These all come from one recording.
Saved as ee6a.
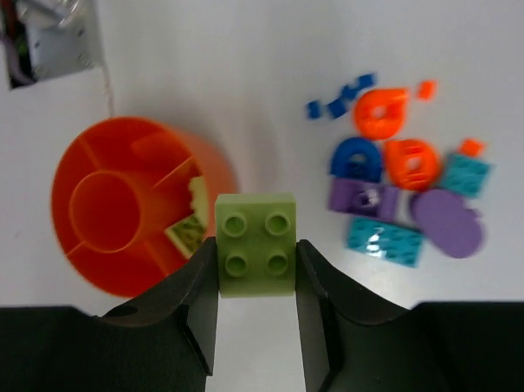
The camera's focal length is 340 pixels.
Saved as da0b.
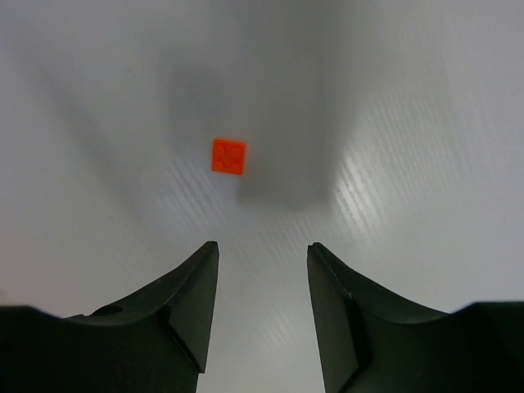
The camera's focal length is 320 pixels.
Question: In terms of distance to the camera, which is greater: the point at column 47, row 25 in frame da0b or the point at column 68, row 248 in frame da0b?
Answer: The point at column 68, row 248 in frame da0b.

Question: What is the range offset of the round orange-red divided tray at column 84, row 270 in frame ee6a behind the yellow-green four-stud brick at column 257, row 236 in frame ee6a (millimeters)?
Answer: 159 millimetres.

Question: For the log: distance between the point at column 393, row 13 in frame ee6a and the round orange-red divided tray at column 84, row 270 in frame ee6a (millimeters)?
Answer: 356 millimetres.

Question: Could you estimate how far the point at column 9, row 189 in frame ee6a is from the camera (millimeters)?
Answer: 411 millimetres.

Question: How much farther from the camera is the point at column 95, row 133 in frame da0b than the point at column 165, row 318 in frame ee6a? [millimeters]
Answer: 93 millimetres.

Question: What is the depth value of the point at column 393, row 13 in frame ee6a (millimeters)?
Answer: 305 millimetres.

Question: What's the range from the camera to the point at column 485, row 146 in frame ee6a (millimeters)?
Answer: 294 millimetres.

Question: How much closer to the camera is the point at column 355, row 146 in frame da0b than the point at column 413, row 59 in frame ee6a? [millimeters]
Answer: 149 millimetres.

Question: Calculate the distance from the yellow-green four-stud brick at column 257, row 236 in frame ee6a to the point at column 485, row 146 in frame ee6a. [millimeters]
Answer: 261 millimetres.

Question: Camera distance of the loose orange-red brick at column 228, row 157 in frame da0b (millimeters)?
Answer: 160 millimetres.

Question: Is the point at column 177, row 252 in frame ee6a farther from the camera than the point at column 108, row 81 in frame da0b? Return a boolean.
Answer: True

